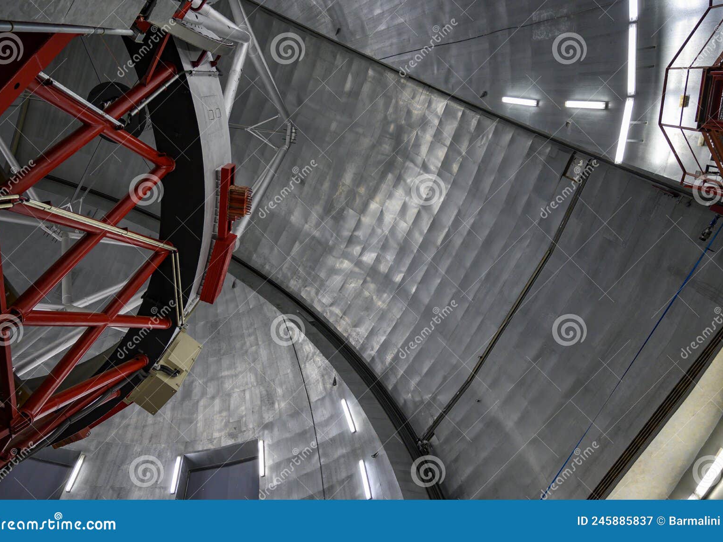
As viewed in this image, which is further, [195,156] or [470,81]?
[470,81]

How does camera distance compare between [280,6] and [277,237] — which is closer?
[280,6]

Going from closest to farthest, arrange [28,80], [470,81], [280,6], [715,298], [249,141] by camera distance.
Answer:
[28,80], [715,298], [470,81], [280,6], [249,141]

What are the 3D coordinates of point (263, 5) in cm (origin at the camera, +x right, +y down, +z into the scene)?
(-315, -854, 1483)

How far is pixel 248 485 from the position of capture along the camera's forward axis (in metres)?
20.7

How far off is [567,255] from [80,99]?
10042 mm

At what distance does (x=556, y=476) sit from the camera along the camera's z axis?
9.99 meters

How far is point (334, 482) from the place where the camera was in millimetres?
17102

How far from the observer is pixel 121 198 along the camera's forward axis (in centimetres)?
1955

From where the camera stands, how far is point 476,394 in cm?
1255

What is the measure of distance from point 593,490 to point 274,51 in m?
15.2

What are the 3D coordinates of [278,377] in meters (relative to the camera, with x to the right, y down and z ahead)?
(-3.62, 4.63, 20.01)

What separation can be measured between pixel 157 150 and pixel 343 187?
318 inches

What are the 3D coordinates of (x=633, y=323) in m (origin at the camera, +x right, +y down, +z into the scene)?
(5.44, 1.05, 9.29)

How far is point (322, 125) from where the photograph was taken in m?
15.7

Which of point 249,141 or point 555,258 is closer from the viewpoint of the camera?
point 555,258

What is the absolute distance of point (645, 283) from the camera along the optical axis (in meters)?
9.20

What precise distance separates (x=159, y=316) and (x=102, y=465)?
16.1 metres

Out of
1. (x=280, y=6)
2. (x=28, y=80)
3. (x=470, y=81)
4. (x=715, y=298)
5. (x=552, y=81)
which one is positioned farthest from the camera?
(x=280, y=6)

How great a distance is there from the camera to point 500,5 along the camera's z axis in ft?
33.6

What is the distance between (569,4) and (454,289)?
24.1 feet

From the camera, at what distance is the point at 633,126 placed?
897 cm

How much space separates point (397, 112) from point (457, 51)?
2883mm
